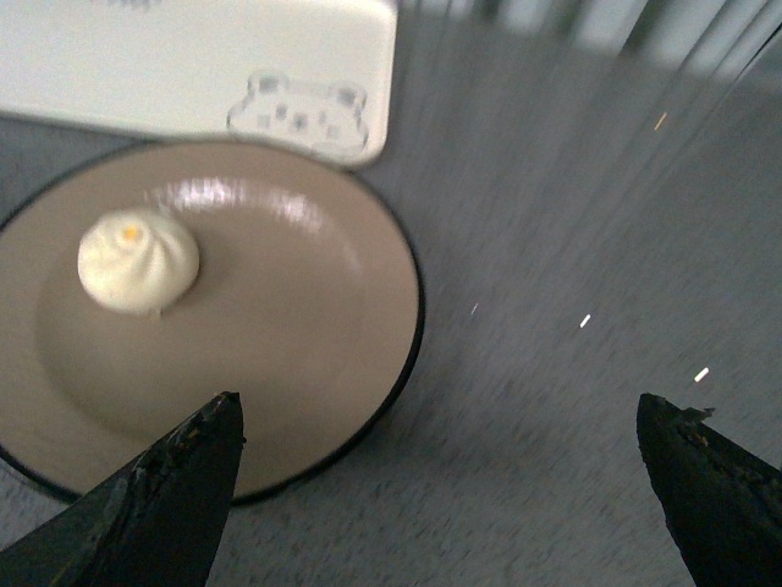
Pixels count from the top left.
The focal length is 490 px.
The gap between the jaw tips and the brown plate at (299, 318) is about 0.185 metres.
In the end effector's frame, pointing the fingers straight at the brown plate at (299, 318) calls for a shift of 0.060 metres left and 0.077 metres down.
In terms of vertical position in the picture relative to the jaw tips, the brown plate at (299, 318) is further up.
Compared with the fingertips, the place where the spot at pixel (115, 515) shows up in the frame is lower.
